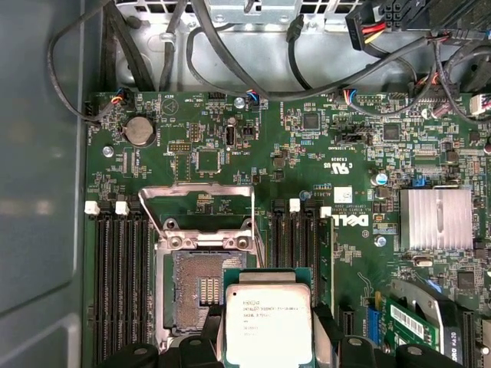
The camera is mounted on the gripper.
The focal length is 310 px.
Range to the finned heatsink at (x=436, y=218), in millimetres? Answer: 203 millimetres
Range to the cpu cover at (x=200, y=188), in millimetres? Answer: 214 millimetres
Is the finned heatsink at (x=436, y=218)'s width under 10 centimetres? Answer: yes
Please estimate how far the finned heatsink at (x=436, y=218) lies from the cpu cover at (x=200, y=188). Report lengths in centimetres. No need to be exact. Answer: 16 centimetres
